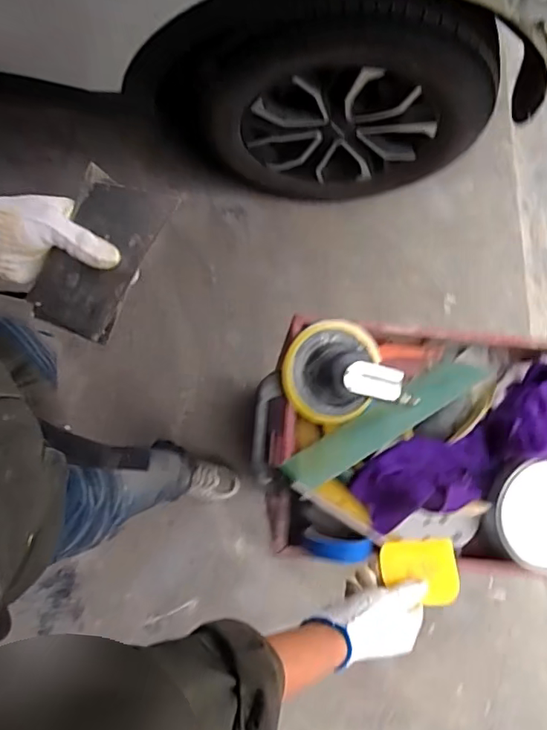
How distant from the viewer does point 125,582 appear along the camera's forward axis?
1.36 m

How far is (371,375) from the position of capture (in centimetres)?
73.0

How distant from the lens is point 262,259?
4.997 feet

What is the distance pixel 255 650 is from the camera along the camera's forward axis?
425mm

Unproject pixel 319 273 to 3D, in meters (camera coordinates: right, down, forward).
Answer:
(0.138, -0.270, 1.548)

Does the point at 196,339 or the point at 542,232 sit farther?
the point at 542,232

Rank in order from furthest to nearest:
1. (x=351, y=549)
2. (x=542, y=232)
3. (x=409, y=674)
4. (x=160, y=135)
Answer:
1. (x=542, y=232)
2. (x=409, y=674)
3. (x=160, y=135)
4. (x=351, y=549)

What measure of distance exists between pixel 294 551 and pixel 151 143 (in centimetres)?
105.1

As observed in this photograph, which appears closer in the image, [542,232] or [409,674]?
[409,674]

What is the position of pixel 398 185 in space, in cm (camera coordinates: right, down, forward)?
(35.2, -50.5, 147.2)

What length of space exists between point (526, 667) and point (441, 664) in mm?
228

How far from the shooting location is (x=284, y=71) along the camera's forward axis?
1037mm

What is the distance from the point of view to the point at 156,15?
89.3cm

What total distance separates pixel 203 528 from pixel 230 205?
913 mm

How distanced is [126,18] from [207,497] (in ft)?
3.49

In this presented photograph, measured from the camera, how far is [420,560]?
601mm

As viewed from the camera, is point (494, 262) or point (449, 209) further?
point (494, 262)

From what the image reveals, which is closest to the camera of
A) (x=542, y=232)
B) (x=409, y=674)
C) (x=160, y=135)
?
(x=160, y=135)

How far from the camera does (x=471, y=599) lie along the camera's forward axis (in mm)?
1457

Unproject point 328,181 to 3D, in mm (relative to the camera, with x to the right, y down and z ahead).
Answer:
(153, -508, 1449)

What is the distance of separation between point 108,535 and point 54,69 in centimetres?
88.0

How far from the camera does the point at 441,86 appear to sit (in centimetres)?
103.5

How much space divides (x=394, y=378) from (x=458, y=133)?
79.8 centimetres
